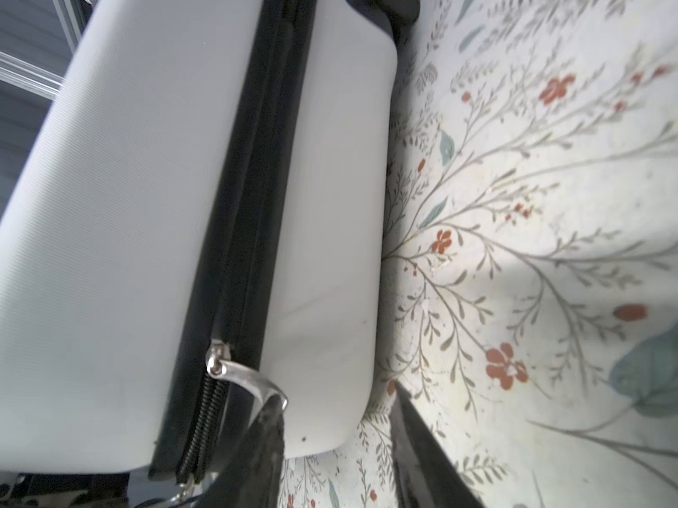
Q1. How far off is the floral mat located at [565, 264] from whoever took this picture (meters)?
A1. That's 0.118 meters.

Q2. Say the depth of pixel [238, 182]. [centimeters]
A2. About 15.3 centimeters from the camera.

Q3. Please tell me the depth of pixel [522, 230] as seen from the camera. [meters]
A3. 0.138 meters.

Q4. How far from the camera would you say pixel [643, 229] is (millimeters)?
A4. Looks like 99 millimeters.

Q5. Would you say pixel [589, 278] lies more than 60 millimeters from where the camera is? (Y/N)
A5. Y.

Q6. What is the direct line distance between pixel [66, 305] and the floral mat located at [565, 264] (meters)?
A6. Approximately 0.205 meters.

